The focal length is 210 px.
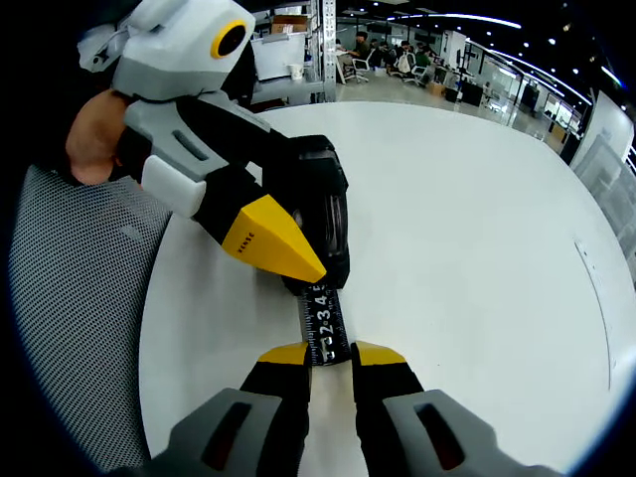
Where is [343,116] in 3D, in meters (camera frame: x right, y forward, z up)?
(0.032, 0.328, 0.229)

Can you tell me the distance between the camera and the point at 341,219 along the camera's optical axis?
0.364ft

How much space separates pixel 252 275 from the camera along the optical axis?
15.4 cm

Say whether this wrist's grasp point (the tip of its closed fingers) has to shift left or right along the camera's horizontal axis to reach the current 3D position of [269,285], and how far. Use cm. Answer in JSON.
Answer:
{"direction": "left", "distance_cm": 4.5}

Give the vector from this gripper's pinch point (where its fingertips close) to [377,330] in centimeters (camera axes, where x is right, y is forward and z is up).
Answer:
(3.0, 0.1, 0.6)

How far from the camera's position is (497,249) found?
0.155 metres

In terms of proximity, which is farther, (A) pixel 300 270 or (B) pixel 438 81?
(B) pixel 438 81

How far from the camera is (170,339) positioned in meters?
0.121

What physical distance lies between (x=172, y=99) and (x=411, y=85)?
4.609 metres

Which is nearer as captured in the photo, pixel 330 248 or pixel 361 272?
pixel 330 248

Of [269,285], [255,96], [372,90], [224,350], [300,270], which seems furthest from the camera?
[372,90]

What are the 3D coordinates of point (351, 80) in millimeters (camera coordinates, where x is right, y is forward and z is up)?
(474, 2998, 2996)

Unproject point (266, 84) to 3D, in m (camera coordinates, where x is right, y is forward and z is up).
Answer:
(-0.270, 0.740, 0.734)

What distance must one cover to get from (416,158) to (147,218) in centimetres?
34.4

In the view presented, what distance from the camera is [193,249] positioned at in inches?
6.73

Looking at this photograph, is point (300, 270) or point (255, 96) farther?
point (255, 96)

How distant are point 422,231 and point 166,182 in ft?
0.606

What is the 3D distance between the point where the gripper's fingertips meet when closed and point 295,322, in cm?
2.7

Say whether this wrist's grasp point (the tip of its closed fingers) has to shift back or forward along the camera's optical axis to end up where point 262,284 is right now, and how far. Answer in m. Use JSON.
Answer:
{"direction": "forward", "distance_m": 0.024}

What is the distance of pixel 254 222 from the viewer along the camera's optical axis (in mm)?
82

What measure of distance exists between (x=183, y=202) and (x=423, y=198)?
0.672 feet

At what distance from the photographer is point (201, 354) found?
0.384ft

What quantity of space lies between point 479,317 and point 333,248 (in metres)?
0.125

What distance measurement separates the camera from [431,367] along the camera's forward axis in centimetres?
10.8

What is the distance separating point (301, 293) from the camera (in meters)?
0.130

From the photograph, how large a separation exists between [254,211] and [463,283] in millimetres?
157

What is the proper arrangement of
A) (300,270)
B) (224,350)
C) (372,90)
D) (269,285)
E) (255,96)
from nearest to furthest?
1. (300,270)
2. (224,350)
3. (269,285)
4. (255,96)
5. (372,90)
